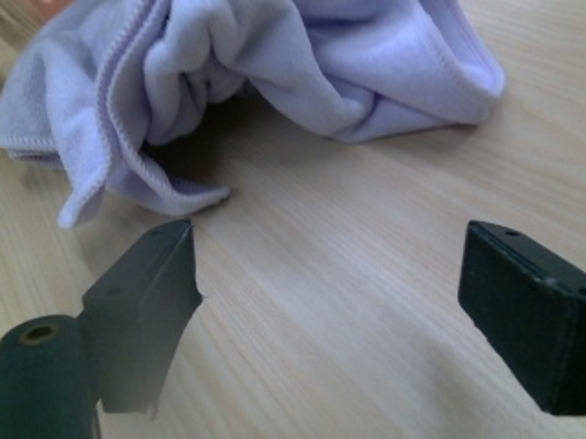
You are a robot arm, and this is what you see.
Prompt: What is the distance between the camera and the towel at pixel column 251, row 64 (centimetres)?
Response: about 17.6 cm

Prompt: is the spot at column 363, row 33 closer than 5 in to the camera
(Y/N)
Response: N

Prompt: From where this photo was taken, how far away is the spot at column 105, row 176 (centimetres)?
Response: about 18.0 cm

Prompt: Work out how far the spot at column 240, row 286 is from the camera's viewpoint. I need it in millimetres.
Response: about 164 mm

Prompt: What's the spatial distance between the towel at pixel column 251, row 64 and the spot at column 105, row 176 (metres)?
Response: about 0.083 m

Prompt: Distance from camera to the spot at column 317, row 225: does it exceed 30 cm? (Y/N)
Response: N

